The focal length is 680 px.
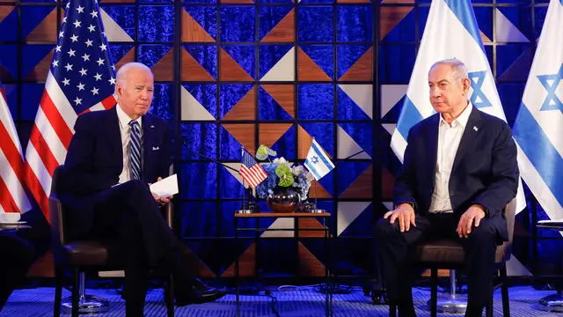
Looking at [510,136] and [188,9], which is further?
[188,9]

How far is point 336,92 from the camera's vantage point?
5.70m

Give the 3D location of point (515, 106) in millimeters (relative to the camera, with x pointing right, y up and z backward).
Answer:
(1967, 433, -5707)

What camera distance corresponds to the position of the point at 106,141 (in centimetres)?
403

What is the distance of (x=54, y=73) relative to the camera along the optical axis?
5090 mm

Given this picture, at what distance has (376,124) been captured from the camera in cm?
566

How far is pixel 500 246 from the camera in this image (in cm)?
353

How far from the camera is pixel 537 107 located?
197 inches

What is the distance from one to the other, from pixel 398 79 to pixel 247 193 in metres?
1.58

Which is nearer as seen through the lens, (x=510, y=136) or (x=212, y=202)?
(x=510, y=136)

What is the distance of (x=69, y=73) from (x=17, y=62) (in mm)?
831

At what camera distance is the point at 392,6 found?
5.69m

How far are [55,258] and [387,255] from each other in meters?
1.79

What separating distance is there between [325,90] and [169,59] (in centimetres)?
133

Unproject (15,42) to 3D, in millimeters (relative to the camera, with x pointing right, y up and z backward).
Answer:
(-2218, 964, -5648)

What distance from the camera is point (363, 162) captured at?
568 cm

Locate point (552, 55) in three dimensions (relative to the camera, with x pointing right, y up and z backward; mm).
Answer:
(2017, 771, -5055)

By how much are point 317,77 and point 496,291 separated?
2291 mm

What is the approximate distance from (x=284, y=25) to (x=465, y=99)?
221 cm

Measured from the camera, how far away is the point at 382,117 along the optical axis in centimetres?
568

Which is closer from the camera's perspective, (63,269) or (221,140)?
(63,269)
